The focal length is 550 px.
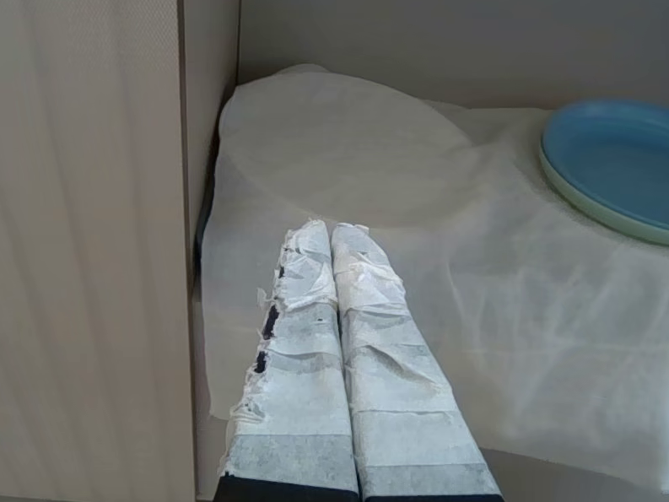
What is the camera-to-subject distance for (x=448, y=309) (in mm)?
436

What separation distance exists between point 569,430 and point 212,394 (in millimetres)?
317

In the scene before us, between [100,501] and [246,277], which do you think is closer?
[246,277]

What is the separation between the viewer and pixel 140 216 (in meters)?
0.344

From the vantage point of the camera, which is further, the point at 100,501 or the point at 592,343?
the point at 100,501

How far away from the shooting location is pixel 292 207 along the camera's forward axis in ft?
1.400

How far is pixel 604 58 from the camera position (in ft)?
2.221

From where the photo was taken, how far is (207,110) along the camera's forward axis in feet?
1.387

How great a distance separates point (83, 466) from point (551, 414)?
46.8cm

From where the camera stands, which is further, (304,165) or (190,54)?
(304,165)

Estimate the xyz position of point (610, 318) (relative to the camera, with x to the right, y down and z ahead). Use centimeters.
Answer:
(21.8, 5.4, 45.7)

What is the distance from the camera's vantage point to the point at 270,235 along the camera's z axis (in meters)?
0.418

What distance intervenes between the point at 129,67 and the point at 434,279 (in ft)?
0.867

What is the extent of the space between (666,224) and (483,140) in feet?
0.615

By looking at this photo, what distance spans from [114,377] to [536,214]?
38.6 cm

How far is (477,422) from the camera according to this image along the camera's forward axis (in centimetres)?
48.7

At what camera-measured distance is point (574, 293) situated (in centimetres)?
45.0

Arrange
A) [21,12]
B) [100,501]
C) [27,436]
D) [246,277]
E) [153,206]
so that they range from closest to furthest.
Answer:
[21,12] → [153,206] → [246,277] → [27,436] → [100,501]

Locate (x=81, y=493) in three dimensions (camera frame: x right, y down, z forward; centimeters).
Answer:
(-29.2, 28.0, 59.6)

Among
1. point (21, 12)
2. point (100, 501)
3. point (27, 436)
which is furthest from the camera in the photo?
point (100, 501)

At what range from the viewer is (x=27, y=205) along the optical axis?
0.335m

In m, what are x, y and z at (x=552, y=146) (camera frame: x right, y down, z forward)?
(0.200, -0.097, 0.535)

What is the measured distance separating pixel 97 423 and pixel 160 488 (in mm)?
141
